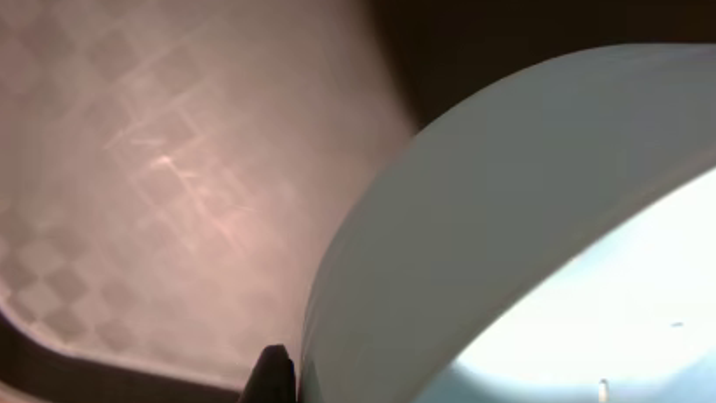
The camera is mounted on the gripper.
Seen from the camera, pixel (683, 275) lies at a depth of 13.8cm.
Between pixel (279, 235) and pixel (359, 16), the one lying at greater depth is pixel (279, 235).
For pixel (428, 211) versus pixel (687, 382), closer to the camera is pixel (428, 211).
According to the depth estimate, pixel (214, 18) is 14.5cm from the camera.
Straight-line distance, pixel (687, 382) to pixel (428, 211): 10.6cm.
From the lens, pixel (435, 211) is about 8.1cm away.
